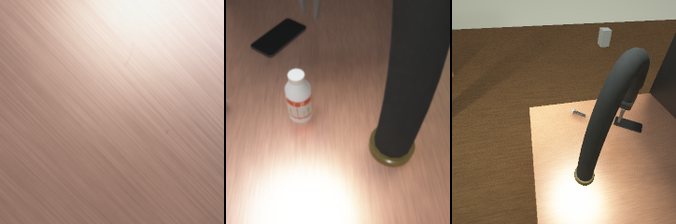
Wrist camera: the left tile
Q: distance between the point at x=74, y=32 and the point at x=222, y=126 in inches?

About 4.2 inches

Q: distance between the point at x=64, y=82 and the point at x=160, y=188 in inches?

About 3.6 inches

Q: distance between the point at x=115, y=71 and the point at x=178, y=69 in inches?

About 1.5 inches

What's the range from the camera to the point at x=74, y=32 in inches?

About 11.2 inches

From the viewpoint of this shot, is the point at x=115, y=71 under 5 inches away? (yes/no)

No

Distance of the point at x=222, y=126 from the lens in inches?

About 11.3 inches

